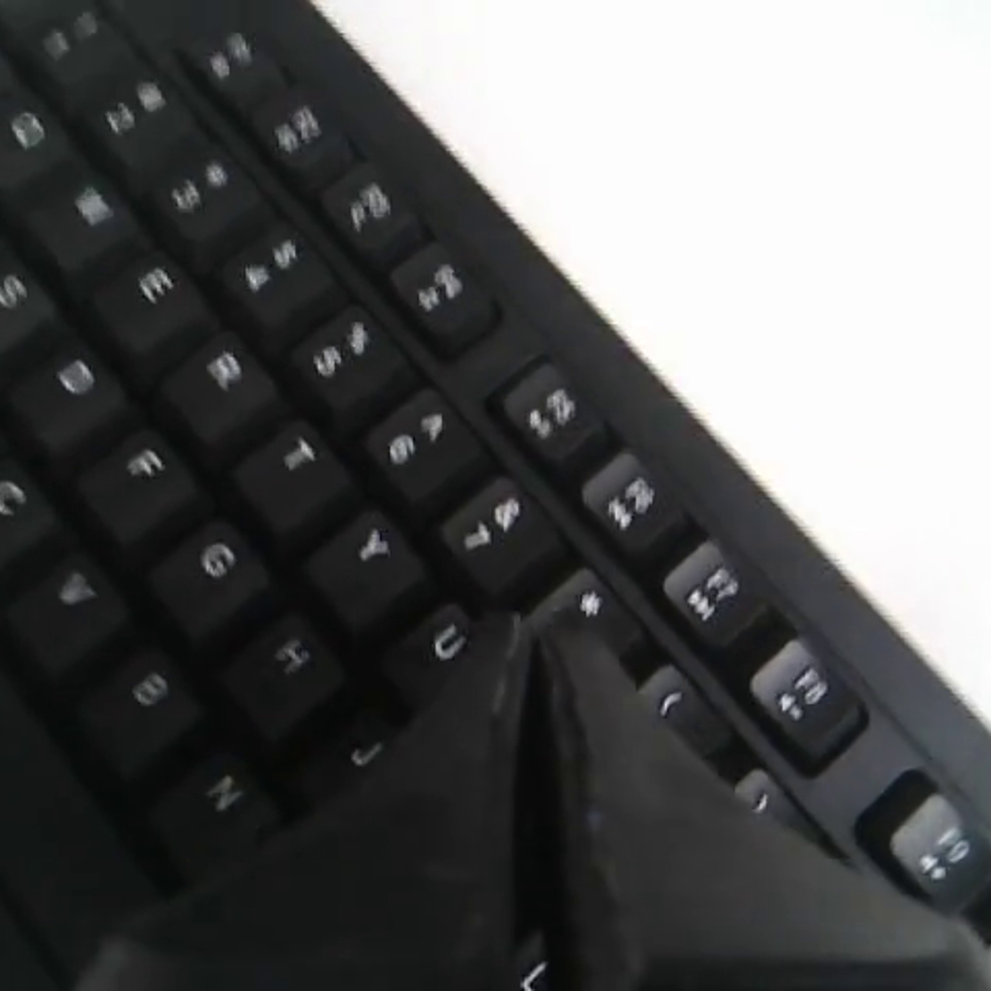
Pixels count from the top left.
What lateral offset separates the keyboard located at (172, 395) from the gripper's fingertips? Left: 56 millimetres
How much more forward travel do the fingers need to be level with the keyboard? 55 millimetres
